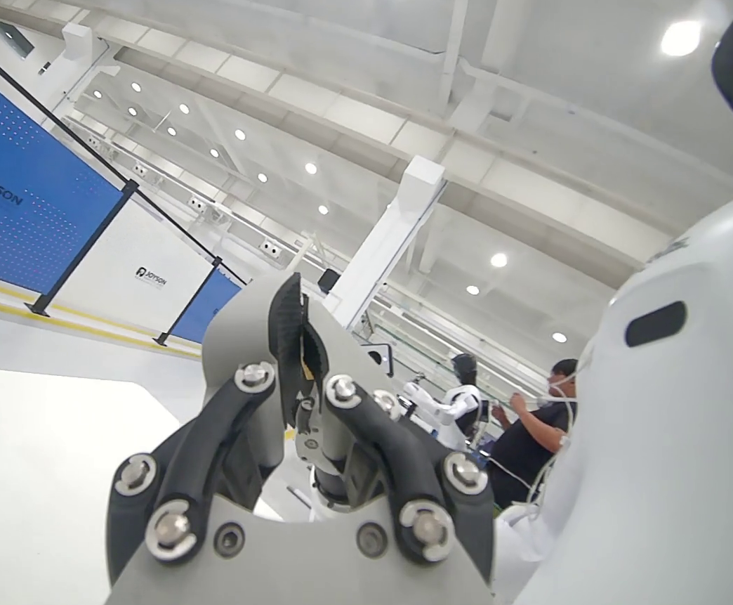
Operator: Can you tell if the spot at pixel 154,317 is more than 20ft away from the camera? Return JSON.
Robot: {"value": false}
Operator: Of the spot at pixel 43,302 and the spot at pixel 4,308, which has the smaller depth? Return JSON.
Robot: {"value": "spot at pixel 4,308"}
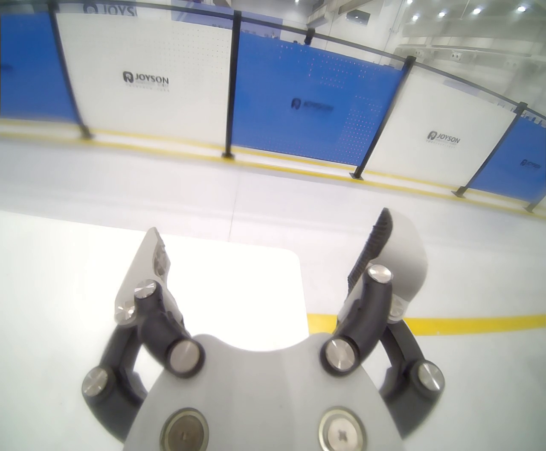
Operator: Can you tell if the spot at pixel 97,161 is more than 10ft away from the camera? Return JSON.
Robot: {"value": false}
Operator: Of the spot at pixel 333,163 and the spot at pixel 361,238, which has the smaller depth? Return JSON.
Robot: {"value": "spot at pixel 361,238"}
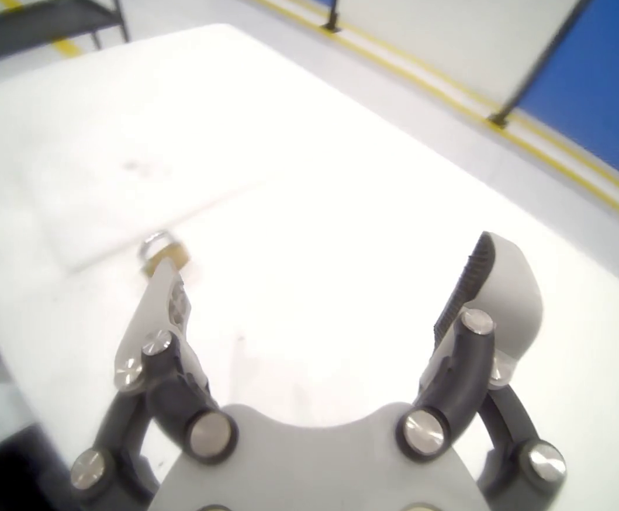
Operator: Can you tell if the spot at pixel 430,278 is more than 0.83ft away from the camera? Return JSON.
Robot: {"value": true}
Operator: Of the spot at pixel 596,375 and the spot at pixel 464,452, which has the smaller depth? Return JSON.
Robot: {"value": "spot at pixel 464,452"}
